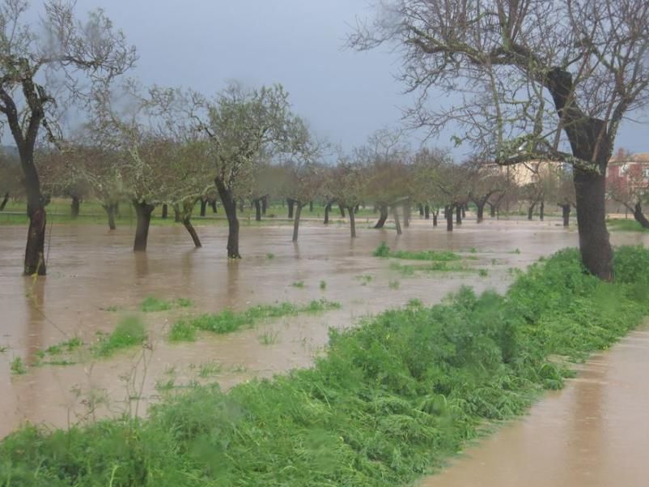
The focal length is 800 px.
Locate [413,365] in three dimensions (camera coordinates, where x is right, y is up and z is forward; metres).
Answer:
(0.95, -1.30, 8.60)

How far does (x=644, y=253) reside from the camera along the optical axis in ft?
66.4

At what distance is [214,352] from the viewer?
33.4 feet

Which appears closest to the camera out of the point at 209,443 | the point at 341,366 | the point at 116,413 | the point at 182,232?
the point at 209,443

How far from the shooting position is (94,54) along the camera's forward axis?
1933 cm

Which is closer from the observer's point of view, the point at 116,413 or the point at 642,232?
the point at 116,413

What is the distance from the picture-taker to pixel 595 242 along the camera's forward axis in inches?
676

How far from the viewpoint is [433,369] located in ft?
27.9

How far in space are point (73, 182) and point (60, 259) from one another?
1715 centimetres

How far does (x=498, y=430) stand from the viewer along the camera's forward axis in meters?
7.73

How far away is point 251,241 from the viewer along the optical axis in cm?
4070

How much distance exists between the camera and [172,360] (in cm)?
967

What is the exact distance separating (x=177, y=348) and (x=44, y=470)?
565 cm

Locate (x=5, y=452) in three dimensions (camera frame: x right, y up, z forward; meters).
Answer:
(-2.00, -1.31, 5.00)

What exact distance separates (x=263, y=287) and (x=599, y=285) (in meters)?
7.56

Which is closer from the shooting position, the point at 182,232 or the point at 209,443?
the point at 209,443

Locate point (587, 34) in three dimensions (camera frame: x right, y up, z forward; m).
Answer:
(5.19, 4.11, 15.90)

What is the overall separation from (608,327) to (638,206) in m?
53.0

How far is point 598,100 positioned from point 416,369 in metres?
9.79

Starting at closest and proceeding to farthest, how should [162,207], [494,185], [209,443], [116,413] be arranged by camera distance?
1. [209,443]
2. [116,413]
3. [162,207]
4. [494,185]

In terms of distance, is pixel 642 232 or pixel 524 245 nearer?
pixel 524 245

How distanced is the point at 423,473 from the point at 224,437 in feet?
5.64

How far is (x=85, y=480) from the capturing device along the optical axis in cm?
479
